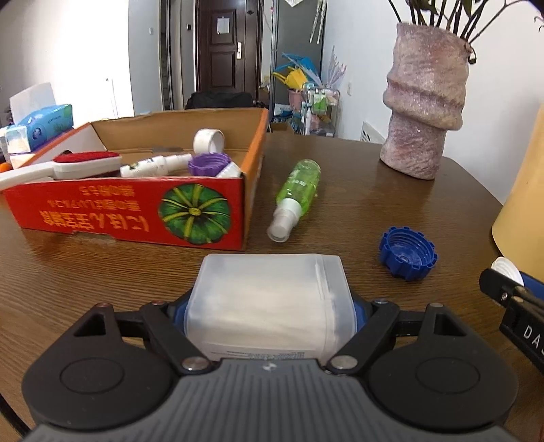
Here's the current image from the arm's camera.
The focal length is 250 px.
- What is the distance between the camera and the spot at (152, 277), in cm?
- Depth: 18.0 centimeters.
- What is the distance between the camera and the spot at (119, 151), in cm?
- Depth: 37.6 centimeters.
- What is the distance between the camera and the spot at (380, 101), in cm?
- Depth: 100.3 centimeters.
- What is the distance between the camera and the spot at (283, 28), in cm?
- Depth: 206.1 centimeters.
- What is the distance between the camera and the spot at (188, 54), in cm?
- Depth: 327.9 centimeters.
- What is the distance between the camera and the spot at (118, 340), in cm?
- Depth: 6.5 centimeters.
